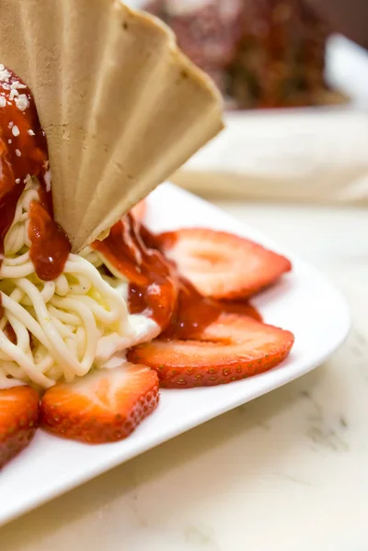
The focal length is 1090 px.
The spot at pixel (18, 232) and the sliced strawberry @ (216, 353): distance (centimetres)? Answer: 6 centimetres
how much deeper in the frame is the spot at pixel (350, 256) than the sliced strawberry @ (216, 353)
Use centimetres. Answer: 10 centimetres
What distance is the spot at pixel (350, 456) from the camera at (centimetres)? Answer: 26 centimetres
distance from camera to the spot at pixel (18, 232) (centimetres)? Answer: 26 centimetres
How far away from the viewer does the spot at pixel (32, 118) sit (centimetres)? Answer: 26 centimetres
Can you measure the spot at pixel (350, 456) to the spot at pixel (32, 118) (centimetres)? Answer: 11 centimetres
